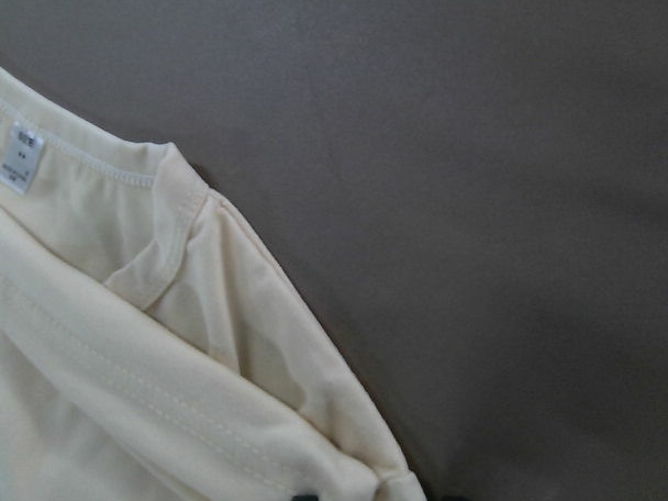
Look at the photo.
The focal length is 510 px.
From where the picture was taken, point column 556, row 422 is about 140 mm away.
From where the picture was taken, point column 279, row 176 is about 172 mm away.
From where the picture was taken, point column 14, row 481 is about 187 mm away.
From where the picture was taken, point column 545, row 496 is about 140 mm away.
